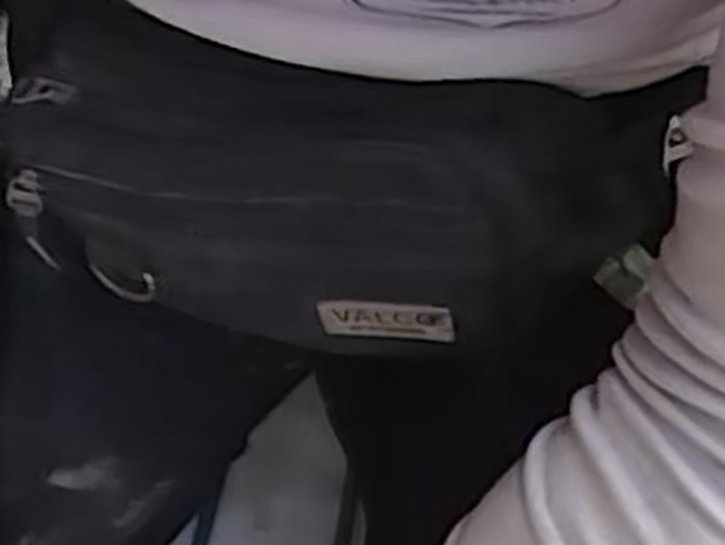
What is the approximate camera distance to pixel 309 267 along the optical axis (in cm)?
36.0

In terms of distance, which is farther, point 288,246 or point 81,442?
point 81,442

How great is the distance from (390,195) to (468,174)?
0.02 meters

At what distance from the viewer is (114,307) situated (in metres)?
0.44

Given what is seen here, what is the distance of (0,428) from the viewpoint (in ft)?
1.49

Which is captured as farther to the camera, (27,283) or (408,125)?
(27,283)

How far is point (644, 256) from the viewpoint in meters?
0.39

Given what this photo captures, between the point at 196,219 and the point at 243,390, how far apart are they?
0.13 m

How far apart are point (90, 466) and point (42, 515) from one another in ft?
0.10

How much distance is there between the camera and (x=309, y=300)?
37.1 cm

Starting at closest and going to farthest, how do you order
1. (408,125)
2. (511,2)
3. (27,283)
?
(511,2) → (408,125) → (27,283)

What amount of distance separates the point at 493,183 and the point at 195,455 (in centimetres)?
21.3

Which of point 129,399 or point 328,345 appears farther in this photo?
point 129,399

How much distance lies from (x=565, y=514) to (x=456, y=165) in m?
0.11

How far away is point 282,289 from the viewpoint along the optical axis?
0.37 meters

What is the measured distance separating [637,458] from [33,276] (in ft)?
0.87

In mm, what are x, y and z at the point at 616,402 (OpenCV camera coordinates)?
(63, 32, 277)

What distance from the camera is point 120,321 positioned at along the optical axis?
1.466 feet

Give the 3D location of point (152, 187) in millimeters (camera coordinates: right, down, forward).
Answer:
(-66, -27, 338)

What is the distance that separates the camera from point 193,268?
0.37m

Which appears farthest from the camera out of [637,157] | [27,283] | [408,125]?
[27,283]

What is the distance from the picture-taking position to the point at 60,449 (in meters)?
0.46

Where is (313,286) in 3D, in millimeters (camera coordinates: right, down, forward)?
(-16, 5, 365)
